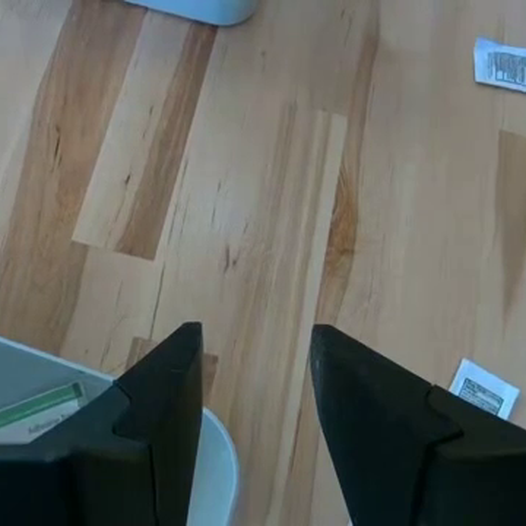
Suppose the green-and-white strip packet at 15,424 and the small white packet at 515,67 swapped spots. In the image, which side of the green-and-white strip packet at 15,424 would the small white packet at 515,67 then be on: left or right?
left

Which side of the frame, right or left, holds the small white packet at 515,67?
right

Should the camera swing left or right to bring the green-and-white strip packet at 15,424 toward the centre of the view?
left

